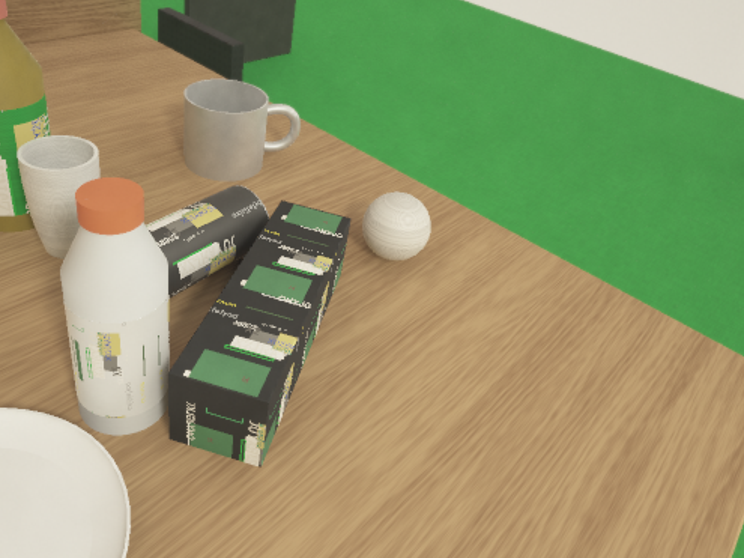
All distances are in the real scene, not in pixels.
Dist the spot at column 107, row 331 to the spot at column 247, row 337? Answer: About 0.077 metres
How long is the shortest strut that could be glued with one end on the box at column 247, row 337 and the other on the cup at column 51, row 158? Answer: About 0.123 metres
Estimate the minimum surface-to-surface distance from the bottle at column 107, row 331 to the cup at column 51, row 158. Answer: About 0.111 metres
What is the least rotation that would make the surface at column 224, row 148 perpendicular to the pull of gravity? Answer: About 89°
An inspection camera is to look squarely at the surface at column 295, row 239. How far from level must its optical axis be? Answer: About 90°
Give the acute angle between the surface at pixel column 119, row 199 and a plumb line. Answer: About 90°
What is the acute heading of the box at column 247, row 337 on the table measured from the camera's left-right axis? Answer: About 78°
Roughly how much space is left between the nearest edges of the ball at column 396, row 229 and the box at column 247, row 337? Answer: About 0.029 metres
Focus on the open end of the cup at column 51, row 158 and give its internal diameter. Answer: About 0.046 metres
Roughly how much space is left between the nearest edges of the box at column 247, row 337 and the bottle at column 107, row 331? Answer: About 0.011 metres
